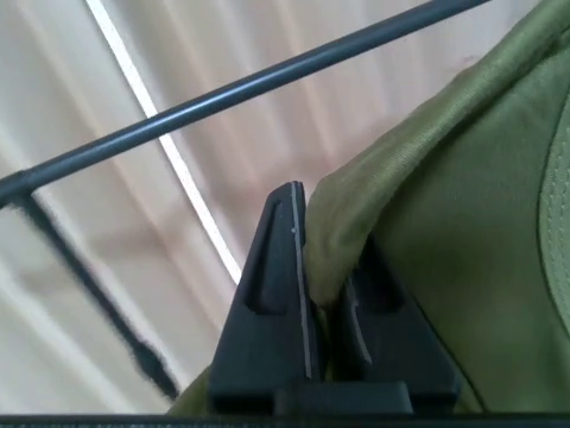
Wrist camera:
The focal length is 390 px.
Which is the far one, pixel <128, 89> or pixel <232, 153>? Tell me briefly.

Pixel <232, 153>, by depth.

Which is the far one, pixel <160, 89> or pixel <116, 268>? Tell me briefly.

Pixel <116, 268>, by depth.

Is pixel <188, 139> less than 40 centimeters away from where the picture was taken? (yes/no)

No.

